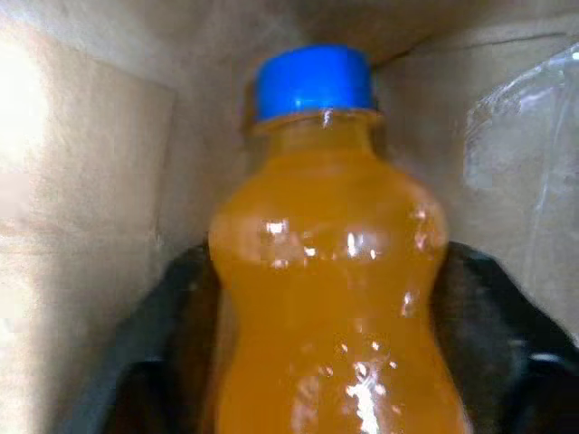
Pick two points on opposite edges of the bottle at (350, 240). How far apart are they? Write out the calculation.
Real span: about 5.6 cm
Edge pixels: (210, 246), (446, 237)
Apparent span = sqrt((446 - 210)^2 + (246 - 237)^2) = 236 px
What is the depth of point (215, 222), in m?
0.08
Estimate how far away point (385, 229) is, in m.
0.08
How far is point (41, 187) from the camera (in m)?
0.07
